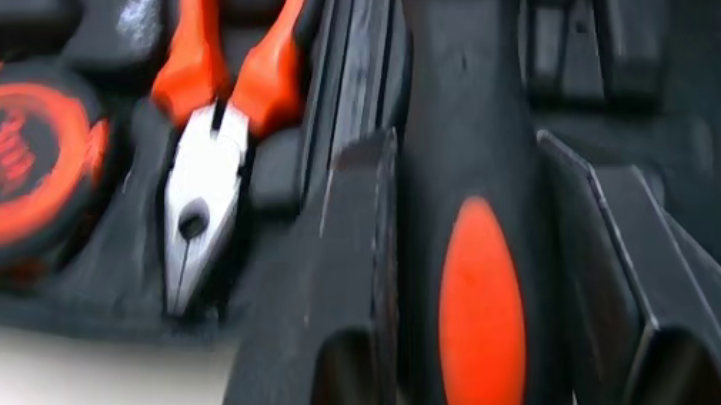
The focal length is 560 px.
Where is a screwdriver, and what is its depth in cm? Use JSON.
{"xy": [474, 332], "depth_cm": 6.7}
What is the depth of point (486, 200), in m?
0.074
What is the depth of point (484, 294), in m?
0.068
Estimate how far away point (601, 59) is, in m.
0.157
